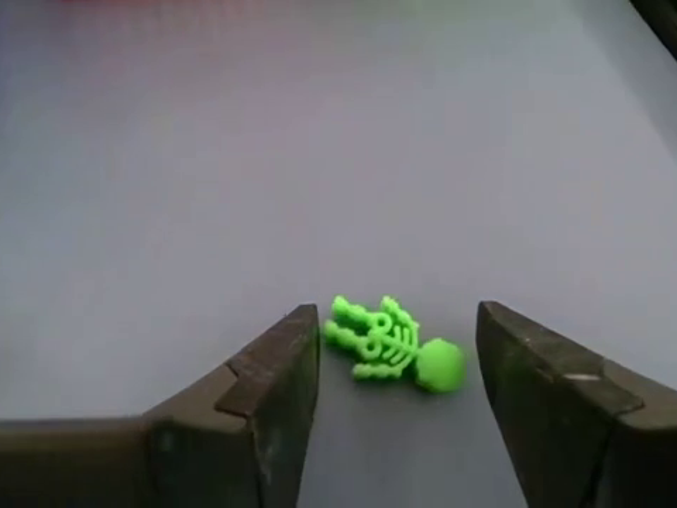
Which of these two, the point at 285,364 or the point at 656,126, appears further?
the point at 656,126

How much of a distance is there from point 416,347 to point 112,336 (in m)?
0.07

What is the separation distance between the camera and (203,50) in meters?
0.15

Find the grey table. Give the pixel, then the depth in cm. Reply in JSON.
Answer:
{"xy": [327, 170], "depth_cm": 13.7}

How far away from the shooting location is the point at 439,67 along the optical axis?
15.6 centimetres

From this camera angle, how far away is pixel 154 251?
0.405 feet

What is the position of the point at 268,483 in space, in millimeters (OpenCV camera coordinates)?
(-10, 32, 64)

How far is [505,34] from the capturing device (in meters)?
0.16

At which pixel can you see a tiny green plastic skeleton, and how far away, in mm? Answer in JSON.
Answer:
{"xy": [389, 346], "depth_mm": 108}

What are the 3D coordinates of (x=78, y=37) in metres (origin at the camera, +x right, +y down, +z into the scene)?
(-0.085, -0.071, 0.151)

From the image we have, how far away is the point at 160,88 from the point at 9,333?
8.2 centimetres

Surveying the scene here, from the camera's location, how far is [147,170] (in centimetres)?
13.3

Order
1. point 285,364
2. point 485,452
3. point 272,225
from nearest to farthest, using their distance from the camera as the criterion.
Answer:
point 285,364, point 485,452, point 272,225

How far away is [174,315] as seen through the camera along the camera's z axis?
0.12 m

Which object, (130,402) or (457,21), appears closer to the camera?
(130,402)

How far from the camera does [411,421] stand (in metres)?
0.11

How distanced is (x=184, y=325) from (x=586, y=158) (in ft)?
0.43

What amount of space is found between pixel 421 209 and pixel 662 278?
0.234ft

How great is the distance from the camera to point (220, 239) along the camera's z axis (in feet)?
0.41
